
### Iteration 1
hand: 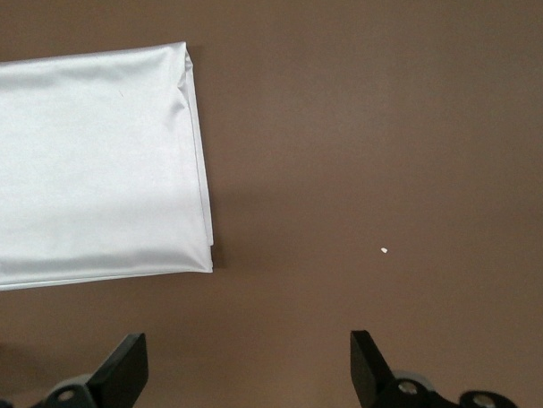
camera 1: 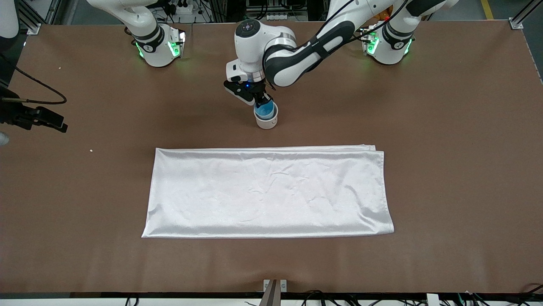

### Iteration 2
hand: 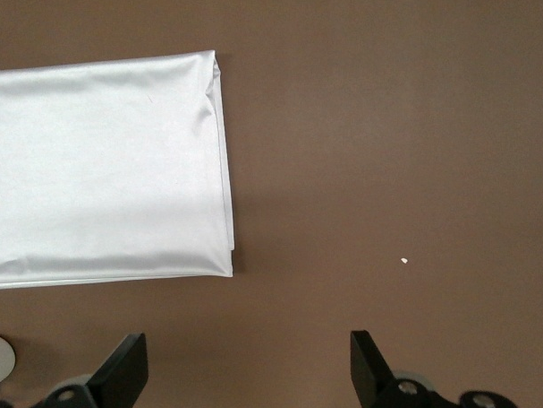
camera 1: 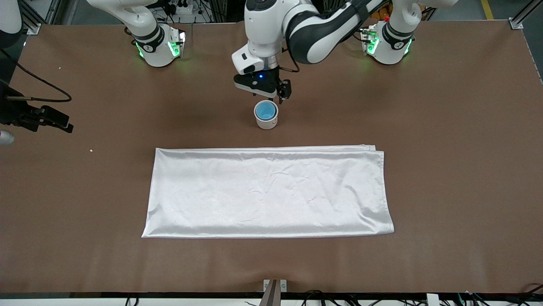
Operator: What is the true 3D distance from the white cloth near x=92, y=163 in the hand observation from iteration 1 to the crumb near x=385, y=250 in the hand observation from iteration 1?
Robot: 48.3 centimetres
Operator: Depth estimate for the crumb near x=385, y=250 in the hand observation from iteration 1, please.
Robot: 55.9 centimetres
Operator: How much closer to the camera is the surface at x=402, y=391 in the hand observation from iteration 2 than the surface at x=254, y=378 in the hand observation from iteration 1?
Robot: 49.4 centimetres
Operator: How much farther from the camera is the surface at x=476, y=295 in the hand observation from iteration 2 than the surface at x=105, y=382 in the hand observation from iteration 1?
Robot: 44.6 centimetres
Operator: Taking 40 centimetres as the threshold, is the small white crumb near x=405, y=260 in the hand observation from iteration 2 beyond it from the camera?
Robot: yes
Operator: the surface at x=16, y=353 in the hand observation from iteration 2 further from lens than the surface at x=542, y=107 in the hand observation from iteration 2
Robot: yes
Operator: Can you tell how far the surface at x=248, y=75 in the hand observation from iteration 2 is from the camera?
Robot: 53.3 centimetres
